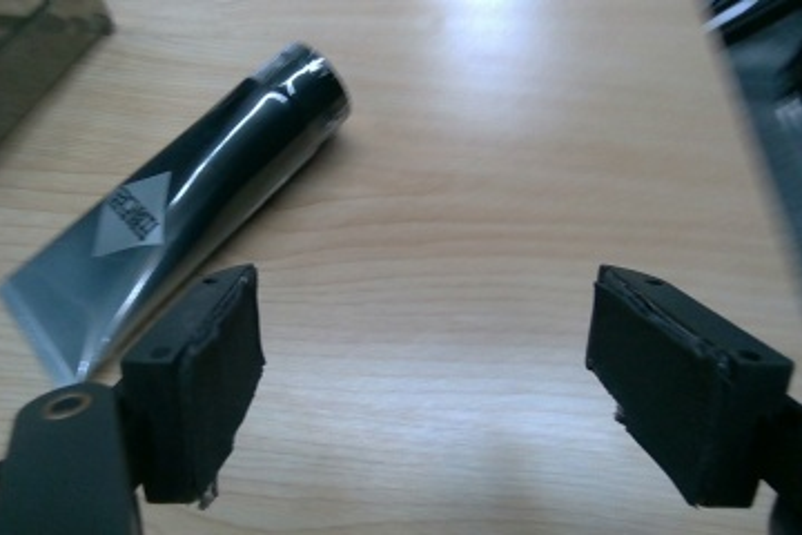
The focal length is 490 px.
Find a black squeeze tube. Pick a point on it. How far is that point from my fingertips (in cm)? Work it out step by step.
Where the fingertips would meet: pixel (420, 295), depth: about 11.2 cm
Black squeeze tube: pixel (83, 293), depth: about 16.1 cm
Ahead = object depth - fingertip depth = 16.1 - 11.2 = 4.9 cm
Right of the fingertips: about -10.9 cm
Down from the fingertips: about 0.2 cm
Total distance = sqrt(ahead^2 + right^2 + down^2) = sqrt(4.9^2 + (-10.9)^2 + 0.2^2) = 12.0 cm
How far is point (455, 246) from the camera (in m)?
0.181
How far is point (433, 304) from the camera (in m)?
0.169
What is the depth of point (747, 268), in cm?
17.0
